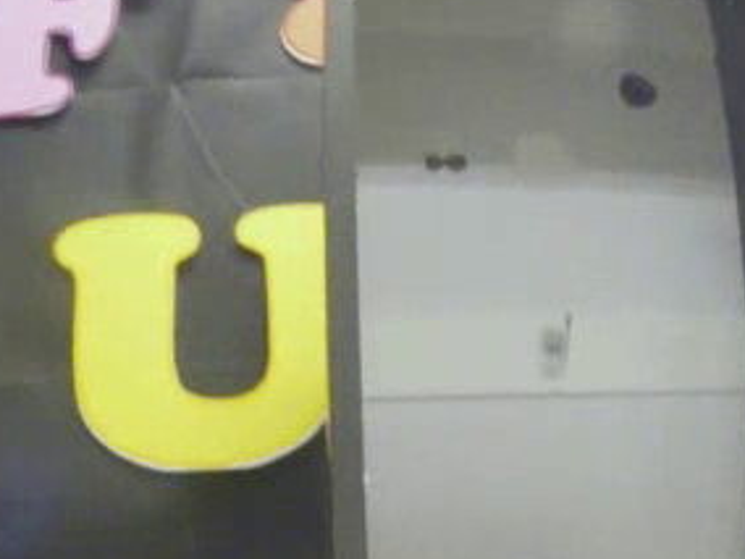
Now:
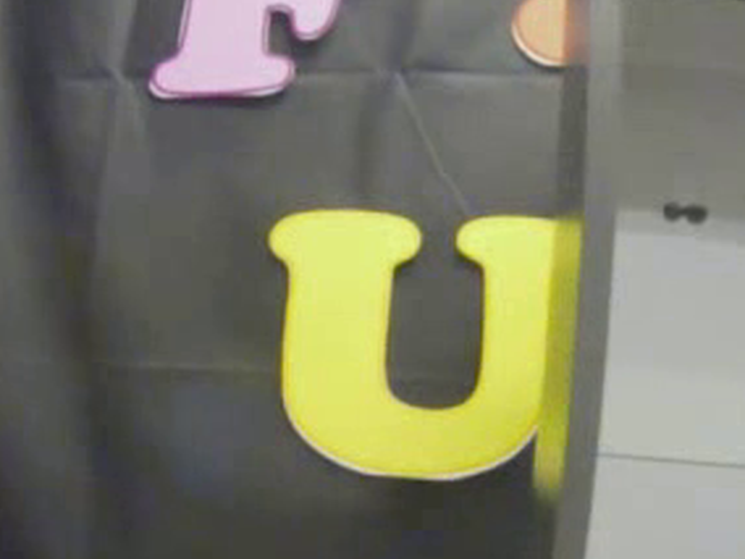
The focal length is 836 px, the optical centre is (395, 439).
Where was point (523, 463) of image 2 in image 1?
[318, 438]
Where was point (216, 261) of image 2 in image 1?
[4, 277]
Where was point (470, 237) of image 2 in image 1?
[248, 228]
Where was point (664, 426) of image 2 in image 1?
[447, 365]
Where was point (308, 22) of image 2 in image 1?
[86, 42]
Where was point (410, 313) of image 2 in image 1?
[195, 307]
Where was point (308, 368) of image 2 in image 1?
[99, 371]
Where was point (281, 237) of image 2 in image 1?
[66, 246]
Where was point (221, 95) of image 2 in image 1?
[5, 117]
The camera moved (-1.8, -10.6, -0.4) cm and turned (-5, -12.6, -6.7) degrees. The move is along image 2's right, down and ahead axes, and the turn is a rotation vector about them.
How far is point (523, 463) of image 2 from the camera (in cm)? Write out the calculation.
In image 1: (318, 438)
Lens distortion: small
Without the rotation = (318, 438) rotated by (5, 12.6, 6.7) degrees = (507, 366)
Parallax in y = 366 − 463 = -97 px
Pixels from centre = 366 − 439 = -73 px
Depth = (focal length × move down − pixels from centre × move ahead) / parallax = (836 × (-10.6) − (-73) × (-0.4)) / (-97) = (-8861.6 − 29.2) / (-97) = -8890.8 / (-97) = 91.7 cm
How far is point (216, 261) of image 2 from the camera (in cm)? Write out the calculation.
In image 1: (4, 277)
Lens distortion: too large to triangulate
Depth ≈ 96.0 cm
